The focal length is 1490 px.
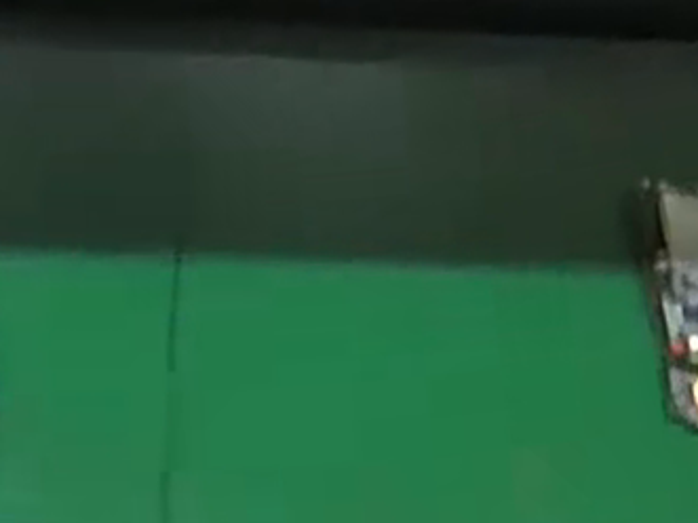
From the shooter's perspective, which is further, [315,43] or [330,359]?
[315,43]

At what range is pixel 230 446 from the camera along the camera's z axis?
0.471 meters

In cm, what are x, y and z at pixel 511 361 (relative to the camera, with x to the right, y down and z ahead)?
(5.7, 3.5, 52.3)

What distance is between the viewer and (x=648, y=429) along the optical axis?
51.4 cm

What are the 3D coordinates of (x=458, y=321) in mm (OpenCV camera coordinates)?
(39, 22, 535)

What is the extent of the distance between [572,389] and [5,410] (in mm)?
194

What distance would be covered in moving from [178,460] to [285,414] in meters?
0.041

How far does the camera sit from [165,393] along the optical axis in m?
0.482

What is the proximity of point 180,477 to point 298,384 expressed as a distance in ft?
0.192

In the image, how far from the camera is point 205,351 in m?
0.499

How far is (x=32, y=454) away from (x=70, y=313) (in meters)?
0.059

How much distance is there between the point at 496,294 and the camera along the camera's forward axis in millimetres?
554

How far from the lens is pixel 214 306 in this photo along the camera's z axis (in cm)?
51.6

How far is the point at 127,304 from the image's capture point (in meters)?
0.508

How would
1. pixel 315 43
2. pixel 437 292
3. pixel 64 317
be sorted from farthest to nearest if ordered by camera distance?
pixel 315 43
pixel 437 292
pixel 64 317

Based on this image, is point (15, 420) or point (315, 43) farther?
point (315, 43)

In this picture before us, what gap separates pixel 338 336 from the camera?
517 millimetres

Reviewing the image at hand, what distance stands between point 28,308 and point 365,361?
0.381 ft

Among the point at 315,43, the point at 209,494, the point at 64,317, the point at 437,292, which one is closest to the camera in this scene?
the point at 209,494

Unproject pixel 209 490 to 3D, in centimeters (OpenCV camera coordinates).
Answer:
(-4.3, 7.0, 45.7)

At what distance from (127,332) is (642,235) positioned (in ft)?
0.656

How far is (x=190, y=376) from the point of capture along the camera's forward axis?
0.490 meters
